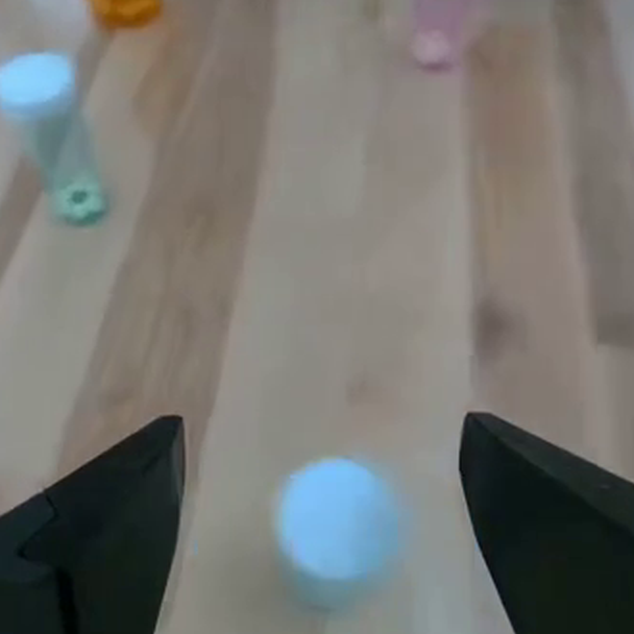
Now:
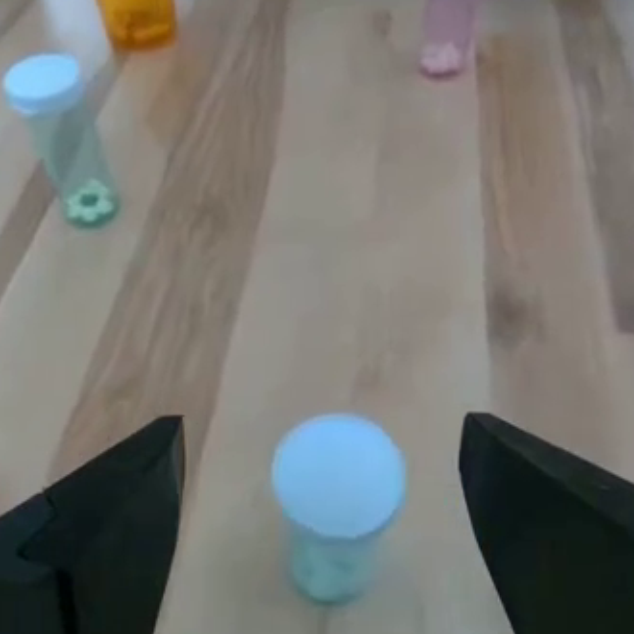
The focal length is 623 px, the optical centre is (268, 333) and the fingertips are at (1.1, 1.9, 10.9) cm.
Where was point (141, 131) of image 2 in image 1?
[128, 120]
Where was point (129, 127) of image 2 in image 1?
[117, 115]
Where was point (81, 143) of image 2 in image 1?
[67, 135]
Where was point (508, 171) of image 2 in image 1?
[494, 174]
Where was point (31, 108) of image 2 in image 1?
[19, 113]
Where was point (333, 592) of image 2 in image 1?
[329, 599]
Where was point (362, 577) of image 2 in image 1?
[356, 585]
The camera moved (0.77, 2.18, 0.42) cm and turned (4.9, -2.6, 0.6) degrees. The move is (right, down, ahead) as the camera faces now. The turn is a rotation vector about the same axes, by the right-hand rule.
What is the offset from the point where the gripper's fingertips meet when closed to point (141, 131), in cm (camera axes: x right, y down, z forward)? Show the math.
Match in image 1: (128, 120)
Lens distortion: small
Corrected for the turn = (128, 120) rotated by (-4.9, 2.6, -0.6) degrees = (159, 181)
Disparity in y = 181 - 131 = 50 px
Pixels from centre = 181 - 333 = -152 px
Depth = (focal length * move down - pixels from centre * move ahead) / disparity = (623 * 2.18 - (-152) * 0.42) / 50 = (1358.14 - (-63.84)) / 50 = 1421.98 / 50 = 28.4 cm
Right of the camera = (x - centre x) * depth / focal length = (141 - 268) * 28.4 / 623 = -5.8 cm
Down from the camera = (y - centre y) * depth / focal length = (131 - 333) * 28.4 / 623 = -9.2 cm
Offset = (right, down, depth) - fingertips = (-5.8, -9.2, 28.4) - (1.1, 1.9, 10.9) = (-6.9, -11.1, 17.5) cm
If I closed now, would that point be between the fingertips? no
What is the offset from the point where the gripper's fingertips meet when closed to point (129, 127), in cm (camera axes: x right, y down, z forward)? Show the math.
Match in image 1: (117, 115)
Lens distortion: small
Corrected for the turn = (117, 115) rotated by (-4.9, 2.6, -0.6) degrees = (148, 176)
Disparity in y = 176 - 127 = 49 px
Pixels from centre = 176 - 333 = -157 px
Depth = (focal length * move down - pixels from centre * move ahead) / disparity = (623 * 2.18 - (-157) * 0.42) / 49 = (1358.14 - (-65.94)) / 49 = 1424.08 / 49 = 29.1 cm
Right of the camera = (x - centre x) * depth / focal length = (129 - 268) * 29.1 / 623 = -6.5 cm
Down from the camera = (y - centre y) * depth / focal length = (127 - 333) * 29.1 / 623 = -9.6 cm
Offset = (right, down, depth) - fingertips = (-6.5, -9.6, 29.1) - (1.1, 1.9, 10.9) = (-7.6, -11.5, 18.2) cm
If I closed now, would that point be between the fingertips? no
